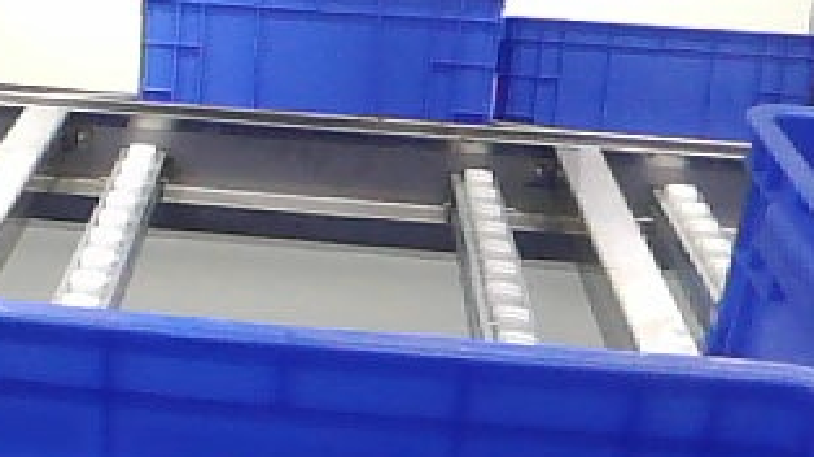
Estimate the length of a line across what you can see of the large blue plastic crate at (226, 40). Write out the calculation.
Actual size: about 39.4 cm
Opposite edges: (145, 37), (494, 59)
Apparent size = sqrt((494 - 145)^2 + (59 - 37)^2) = 350 px
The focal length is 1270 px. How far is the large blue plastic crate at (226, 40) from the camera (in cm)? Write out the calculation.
Depth = focal length * actual size / apparent size = 1270 * 39.4 / 350 = 143.0 cm
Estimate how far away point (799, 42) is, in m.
1.661
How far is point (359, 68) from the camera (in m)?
1.438
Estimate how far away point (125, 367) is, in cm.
49.1
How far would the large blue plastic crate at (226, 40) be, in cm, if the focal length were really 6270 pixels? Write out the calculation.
Depth = focal length * actual size / apparent size = 6270 * 39.4 / 350 = 705.8 cm
